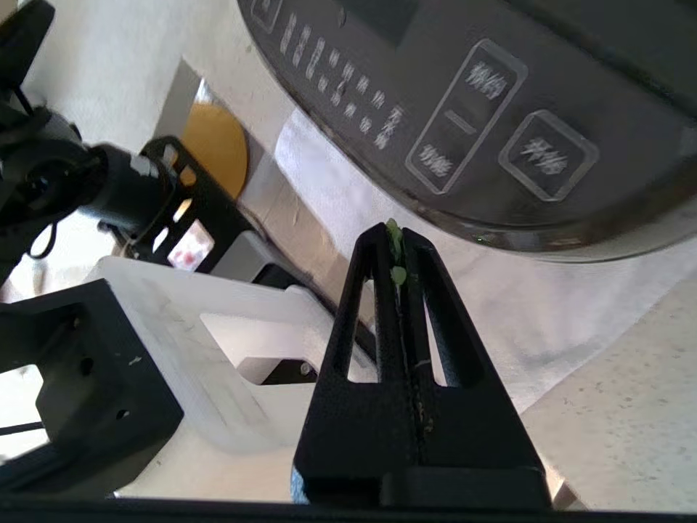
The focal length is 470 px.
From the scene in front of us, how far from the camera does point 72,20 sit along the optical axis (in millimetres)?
754

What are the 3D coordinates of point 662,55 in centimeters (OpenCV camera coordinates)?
(7.5, -4.9, 11.2)

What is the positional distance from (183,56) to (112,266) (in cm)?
41.6

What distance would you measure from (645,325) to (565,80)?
0.226 m

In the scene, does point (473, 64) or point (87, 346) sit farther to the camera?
point (87, 346)

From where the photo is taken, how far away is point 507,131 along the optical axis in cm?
13.9

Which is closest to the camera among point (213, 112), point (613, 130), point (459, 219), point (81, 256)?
point (613, 130)

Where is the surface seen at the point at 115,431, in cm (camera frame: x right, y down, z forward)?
(-9.3, 6.8, 18.8)

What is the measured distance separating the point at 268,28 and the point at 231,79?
13.43 inches

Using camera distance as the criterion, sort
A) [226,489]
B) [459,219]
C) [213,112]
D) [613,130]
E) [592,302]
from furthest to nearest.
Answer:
[213,112] > [592,302] > [226,489] > [459,219] > [613,130]

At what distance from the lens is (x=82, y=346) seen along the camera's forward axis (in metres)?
0.213

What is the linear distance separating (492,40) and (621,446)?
0.285 metres

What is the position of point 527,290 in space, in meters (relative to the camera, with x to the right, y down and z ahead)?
(0.126, 0.020, 0.329)

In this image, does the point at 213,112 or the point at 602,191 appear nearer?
the point at 602,191

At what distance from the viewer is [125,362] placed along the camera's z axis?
8.16 inches

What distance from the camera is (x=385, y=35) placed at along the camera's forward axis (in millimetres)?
162

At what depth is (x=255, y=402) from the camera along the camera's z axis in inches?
9.57

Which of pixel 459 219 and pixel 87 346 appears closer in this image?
pixel 459 219

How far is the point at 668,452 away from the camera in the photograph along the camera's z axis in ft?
0.948

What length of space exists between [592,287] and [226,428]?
238 millimetres

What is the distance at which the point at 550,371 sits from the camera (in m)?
0.325

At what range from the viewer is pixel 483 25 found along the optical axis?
0.139 metres

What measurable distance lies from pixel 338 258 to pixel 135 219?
0.247m
